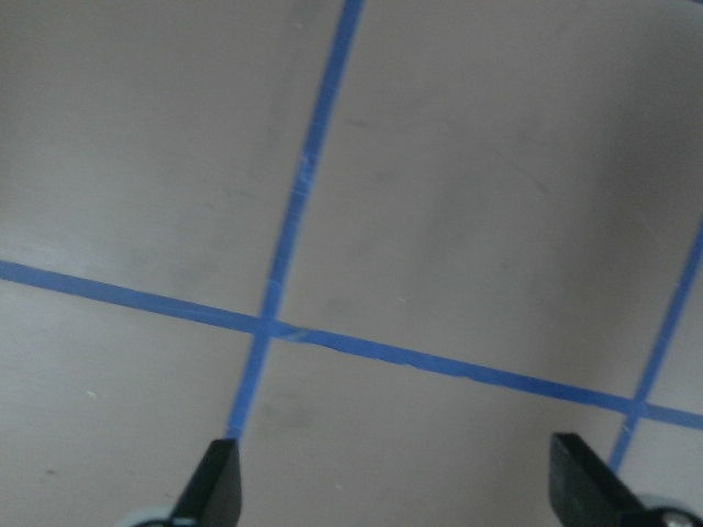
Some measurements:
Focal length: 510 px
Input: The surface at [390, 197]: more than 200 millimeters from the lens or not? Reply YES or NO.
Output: YES
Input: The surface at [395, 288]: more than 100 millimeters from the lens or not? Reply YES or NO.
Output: YES
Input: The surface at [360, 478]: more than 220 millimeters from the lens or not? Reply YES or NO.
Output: YES
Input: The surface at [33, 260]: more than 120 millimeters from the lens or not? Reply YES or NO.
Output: YES
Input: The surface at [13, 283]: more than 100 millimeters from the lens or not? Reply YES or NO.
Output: YES
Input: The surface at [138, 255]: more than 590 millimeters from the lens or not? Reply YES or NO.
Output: NO
